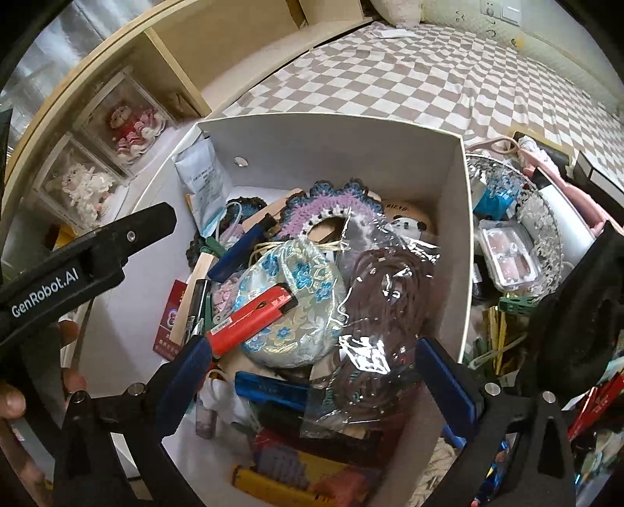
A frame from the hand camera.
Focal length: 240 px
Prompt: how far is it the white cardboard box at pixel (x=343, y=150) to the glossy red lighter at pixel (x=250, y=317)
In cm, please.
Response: 16.2 cm

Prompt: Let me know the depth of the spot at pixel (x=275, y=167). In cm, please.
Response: 24.9 cm

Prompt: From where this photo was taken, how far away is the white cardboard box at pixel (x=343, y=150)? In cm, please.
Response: 19.9 cm

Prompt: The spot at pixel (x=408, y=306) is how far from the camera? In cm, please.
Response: 14.7 cm

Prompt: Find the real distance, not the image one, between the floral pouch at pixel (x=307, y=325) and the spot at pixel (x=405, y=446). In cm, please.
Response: 10.3 cm

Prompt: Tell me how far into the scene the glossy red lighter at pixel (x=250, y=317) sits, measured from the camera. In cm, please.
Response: 16.1 cm

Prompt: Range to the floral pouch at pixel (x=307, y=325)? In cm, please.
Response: 15.1 cm

